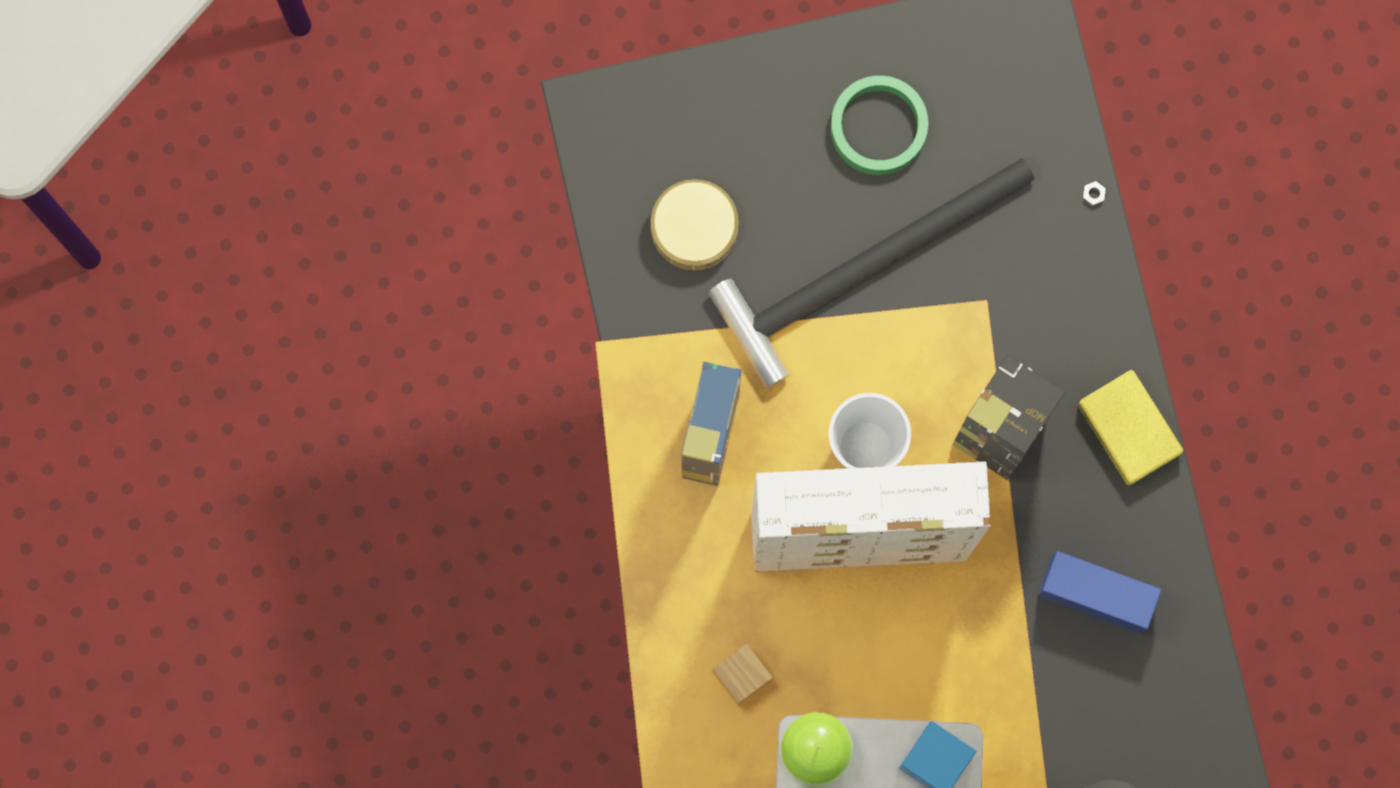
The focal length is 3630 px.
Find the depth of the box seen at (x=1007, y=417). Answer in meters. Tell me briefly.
The depth is 3.33 m.
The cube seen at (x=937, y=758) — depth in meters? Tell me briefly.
Around 3.24 m.
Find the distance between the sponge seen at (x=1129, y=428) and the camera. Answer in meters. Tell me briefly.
Looks like 3.49 m.
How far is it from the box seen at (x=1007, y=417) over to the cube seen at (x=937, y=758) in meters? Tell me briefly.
Roughly 0.32 m in a straight line.
